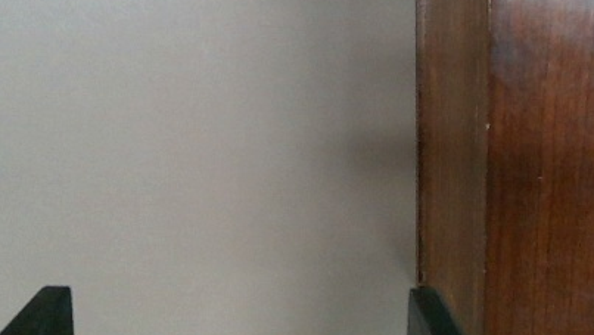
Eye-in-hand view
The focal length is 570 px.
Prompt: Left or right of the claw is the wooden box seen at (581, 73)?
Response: Right.

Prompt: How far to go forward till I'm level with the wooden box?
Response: About 221 mm.

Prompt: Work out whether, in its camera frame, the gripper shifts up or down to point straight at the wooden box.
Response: Up.

